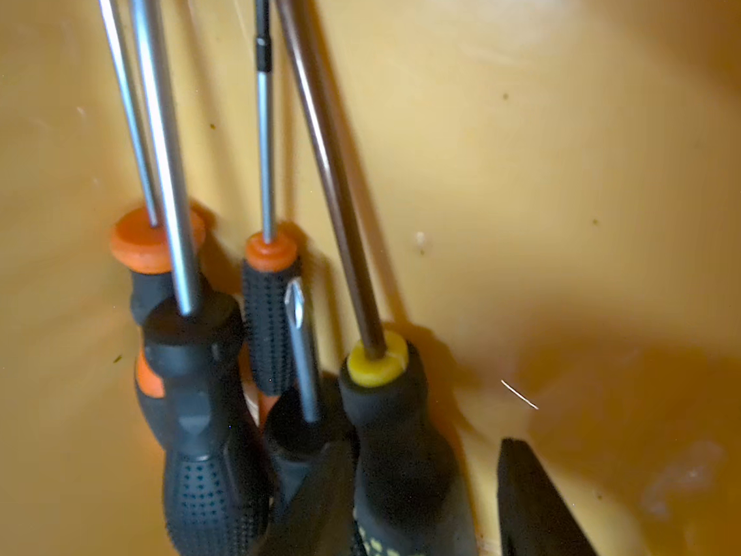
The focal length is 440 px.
For the arm to point straight at the screwdriver @ x=272, y=260, its up/down shift in the gripper's own frame is 3.7 cm up.
The left/right displacement of the screwdriver @ x=272, y=260 relative to the tool tip is 3.5 cm to the left.
The forward distance from the fingertips along the gripper's axis to the screwdriver @ x=272, y=260 is 2.1 cm.
